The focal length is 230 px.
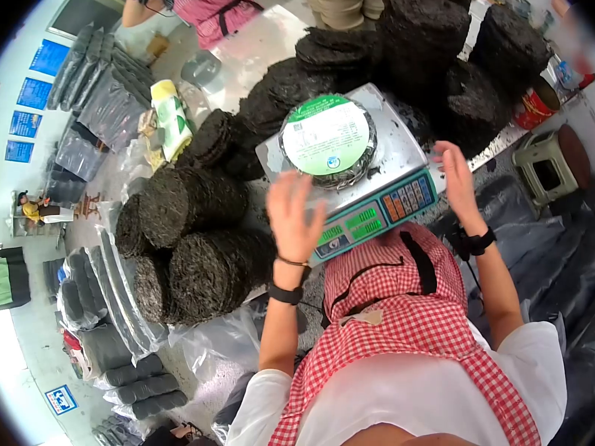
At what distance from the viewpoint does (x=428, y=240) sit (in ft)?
1.738

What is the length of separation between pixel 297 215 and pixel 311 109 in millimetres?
213

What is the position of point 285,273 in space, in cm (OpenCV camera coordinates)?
(-2.0, 8.4, 37.4)

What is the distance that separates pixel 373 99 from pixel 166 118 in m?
0.984

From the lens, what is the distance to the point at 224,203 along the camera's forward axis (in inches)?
26.00

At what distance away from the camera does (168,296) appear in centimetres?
52.6

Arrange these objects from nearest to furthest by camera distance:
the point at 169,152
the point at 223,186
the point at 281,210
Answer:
1. the point at 281,210
2. the point at 223,186
3. the point at 169,152

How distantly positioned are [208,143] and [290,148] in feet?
1.341

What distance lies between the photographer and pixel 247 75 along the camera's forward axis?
158.1 centimetres

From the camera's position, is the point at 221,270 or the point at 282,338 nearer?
the point at 282,338

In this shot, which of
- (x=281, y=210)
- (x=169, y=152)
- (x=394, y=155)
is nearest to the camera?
(x=281, y=210)

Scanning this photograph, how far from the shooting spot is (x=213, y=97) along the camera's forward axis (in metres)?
0.882

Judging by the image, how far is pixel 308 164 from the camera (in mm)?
392

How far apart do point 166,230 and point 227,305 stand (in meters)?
0.241

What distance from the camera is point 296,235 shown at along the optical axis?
0.348m

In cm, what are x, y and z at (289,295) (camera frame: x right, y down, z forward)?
(-1.4, 12.2, 37.4)

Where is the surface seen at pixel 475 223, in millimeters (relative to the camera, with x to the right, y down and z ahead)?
(287, -2, 288)

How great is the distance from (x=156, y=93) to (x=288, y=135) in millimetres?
1023

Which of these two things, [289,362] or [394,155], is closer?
[289,362]

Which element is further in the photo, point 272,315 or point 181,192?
point 181,192

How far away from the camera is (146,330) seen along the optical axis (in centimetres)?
82.3

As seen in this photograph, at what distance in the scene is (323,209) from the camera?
1.198 feet

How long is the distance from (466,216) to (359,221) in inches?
9.53
